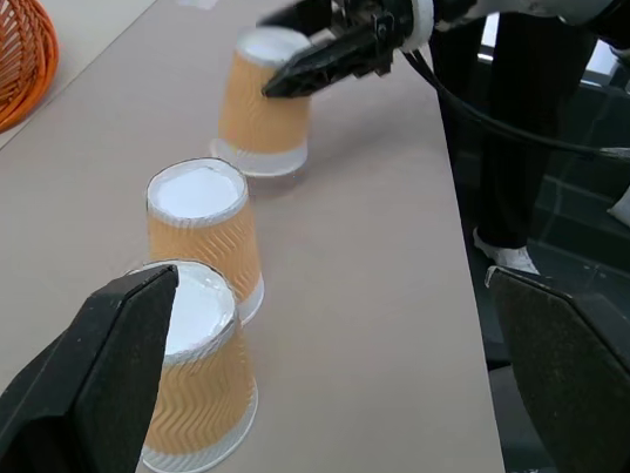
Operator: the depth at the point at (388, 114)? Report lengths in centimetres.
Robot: Looks like 46.5 cm.
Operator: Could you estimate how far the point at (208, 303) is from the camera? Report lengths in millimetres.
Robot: Maybe 179 mm.
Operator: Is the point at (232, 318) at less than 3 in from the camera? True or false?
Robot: false
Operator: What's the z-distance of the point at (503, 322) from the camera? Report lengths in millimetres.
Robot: Depth: 97 mm.
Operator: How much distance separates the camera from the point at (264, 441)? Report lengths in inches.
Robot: 8.9 in from the camera.
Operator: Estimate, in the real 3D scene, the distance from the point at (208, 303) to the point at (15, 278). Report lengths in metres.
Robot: Somewhere around 0.182 m.
